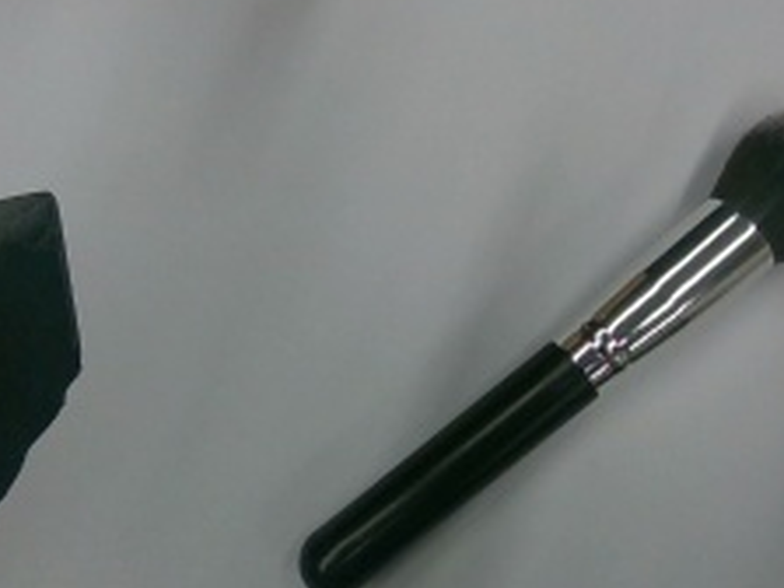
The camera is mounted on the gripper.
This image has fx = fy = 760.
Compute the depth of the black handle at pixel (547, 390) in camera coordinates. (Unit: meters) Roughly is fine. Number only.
0.17

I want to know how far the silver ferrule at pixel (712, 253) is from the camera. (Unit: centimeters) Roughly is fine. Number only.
17

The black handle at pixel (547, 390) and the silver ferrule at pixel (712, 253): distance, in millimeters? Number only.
48

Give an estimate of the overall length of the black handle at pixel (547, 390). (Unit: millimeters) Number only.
80

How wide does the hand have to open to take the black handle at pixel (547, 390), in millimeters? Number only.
15

